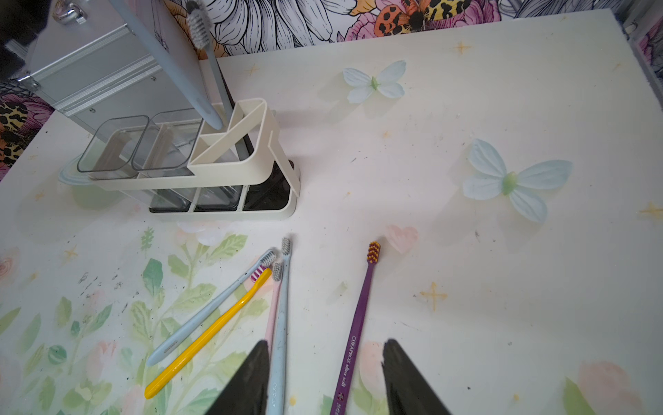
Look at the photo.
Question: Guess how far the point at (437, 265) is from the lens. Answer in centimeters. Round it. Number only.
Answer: 26

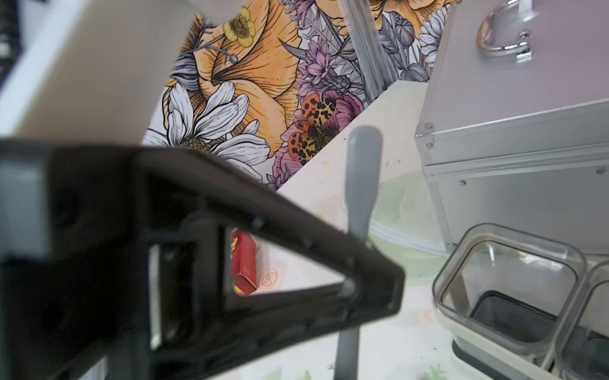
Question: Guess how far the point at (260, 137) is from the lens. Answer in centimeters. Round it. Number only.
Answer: 66

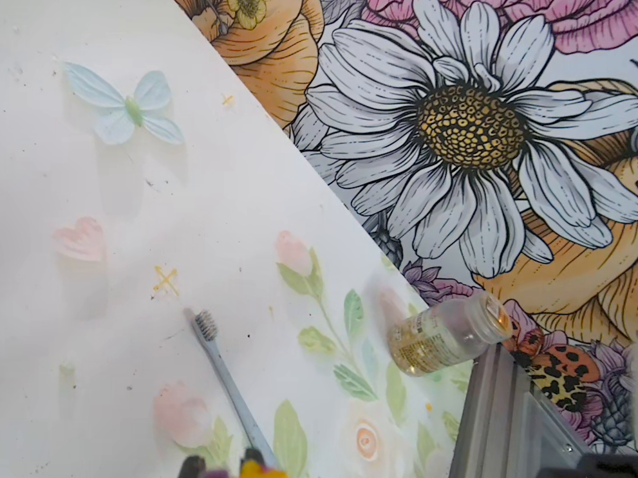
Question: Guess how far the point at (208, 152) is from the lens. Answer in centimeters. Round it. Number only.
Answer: 41

